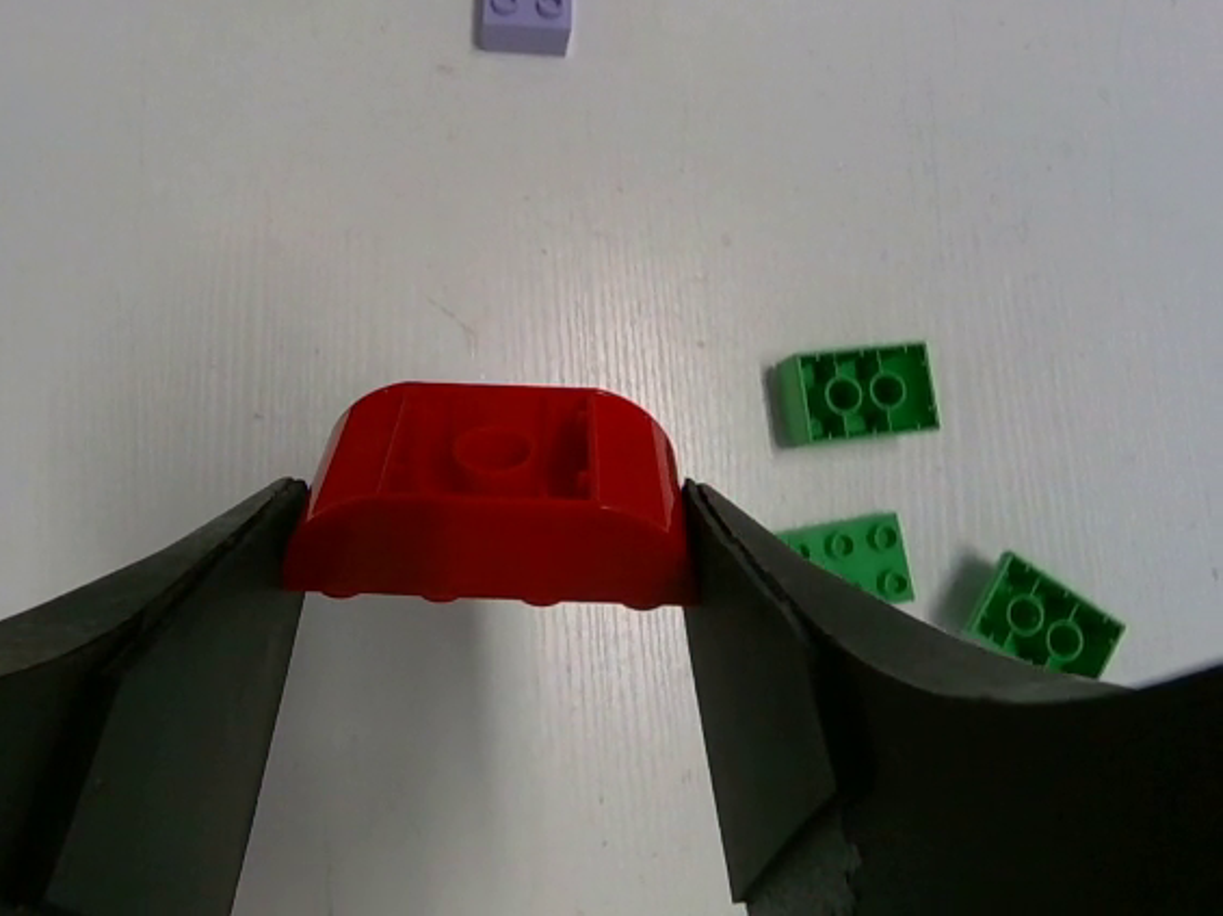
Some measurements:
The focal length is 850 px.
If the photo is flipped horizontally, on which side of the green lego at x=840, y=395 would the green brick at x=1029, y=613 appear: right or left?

left

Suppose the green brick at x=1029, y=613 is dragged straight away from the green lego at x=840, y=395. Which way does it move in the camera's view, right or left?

right

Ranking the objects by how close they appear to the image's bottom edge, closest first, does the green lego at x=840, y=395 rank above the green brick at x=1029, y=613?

no

